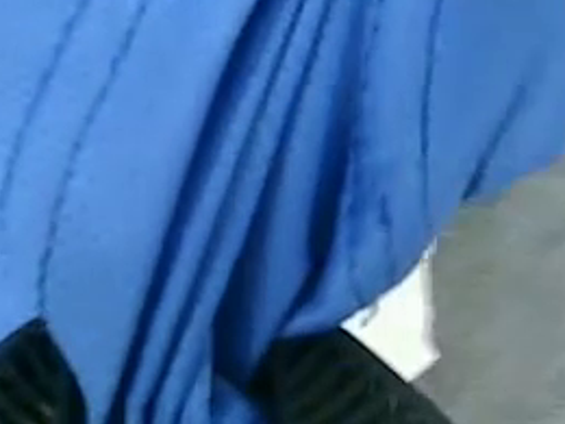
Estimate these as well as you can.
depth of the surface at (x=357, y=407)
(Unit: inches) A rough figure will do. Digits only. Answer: 4
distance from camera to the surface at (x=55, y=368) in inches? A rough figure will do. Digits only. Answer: 4
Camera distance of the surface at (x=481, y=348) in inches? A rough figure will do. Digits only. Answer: 10
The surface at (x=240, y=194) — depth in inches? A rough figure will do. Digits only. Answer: 4
